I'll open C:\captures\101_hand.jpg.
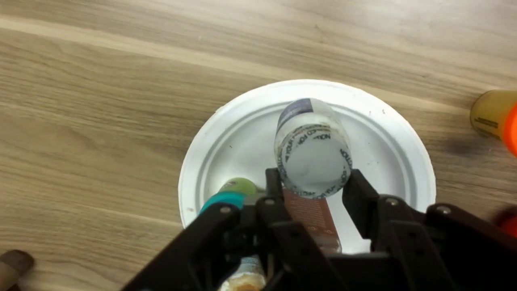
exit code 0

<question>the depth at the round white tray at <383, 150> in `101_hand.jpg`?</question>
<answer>approx. 25.2 cm</answer>
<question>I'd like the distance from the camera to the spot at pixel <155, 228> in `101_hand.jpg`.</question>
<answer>approx. 29.5 cm</answer>
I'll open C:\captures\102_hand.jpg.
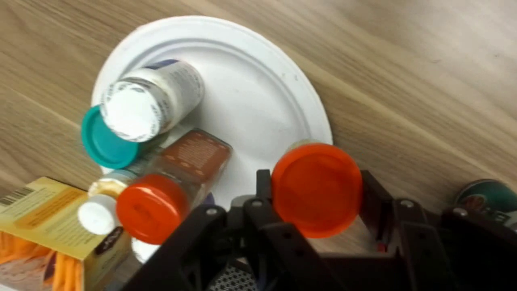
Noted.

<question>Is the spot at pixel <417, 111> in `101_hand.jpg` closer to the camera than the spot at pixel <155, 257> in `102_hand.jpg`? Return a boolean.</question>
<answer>false</answer>
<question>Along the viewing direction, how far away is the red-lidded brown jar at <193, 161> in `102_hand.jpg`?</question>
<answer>approx. 21.8 cm</answer>
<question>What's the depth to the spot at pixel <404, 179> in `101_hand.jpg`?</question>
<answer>approx. 25.3 cm</answer>
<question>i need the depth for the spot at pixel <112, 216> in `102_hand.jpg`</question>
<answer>approx. 20.6 cm</answer>
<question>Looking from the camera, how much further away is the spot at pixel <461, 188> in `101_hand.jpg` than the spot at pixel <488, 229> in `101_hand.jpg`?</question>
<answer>approx. 15.9 cm</answer>
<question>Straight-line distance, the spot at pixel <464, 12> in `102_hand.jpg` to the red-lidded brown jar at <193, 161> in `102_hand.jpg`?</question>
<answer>approx. 21.9 cm</answer>
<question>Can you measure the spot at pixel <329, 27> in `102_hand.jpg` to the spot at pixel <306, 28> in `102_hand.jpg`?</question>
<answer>approx. 1.7 cm</answer>
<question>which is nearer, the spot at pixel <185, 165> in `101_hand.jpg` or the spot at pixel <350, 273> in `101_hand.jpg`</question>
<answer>the spot at pixel <350, 273> in `101_hand.jpg`</answer>
